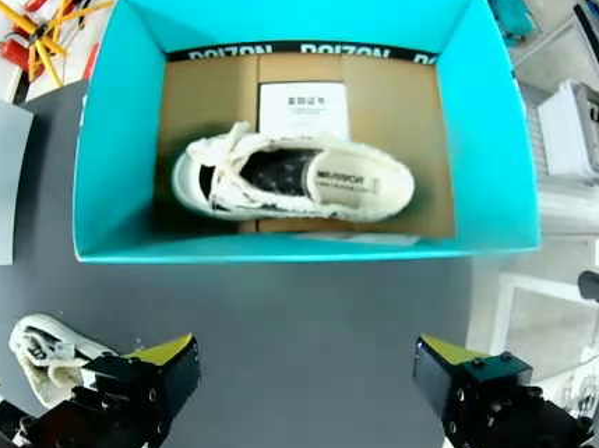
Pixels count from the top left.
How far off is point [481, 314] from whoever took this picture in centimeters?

roughly 48.2cm

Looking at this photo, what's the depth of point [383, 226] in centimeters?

roughly 34.6cm

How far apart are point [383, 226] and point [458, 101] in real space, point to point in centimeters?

roughly 18.9cm

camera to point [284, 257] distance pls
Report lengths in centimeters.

roughly 19.3cm

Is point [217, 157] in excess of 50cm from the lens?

no

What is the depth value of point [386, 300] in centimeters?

roughly 34.4cm

